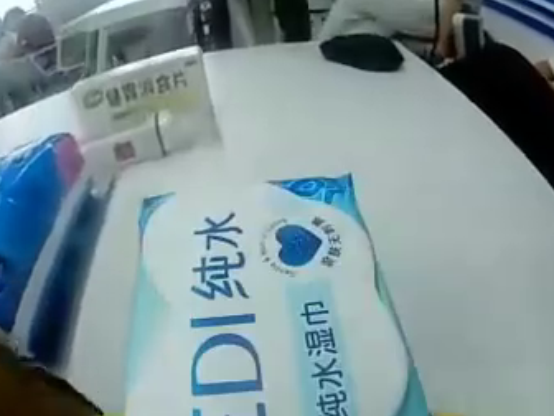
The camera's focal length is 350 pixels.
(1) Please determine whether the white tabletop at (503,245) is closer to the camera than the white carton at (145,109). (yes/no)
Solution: yes
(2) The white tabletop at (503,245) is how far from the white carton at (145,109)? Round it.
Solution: 0.28 metres
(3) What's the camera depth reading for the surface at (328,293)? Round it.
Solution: 0.09 metres
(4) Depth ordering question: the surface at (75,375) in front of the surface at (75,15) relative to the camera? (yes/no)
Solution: yes
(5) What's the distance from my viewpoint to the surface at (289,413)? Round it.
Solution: 0.07 metres
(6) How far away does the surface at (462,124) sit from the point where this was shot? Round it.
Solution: 0.28 metres
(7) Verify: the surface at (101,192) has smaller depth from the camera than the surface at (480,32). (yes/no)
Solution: yes
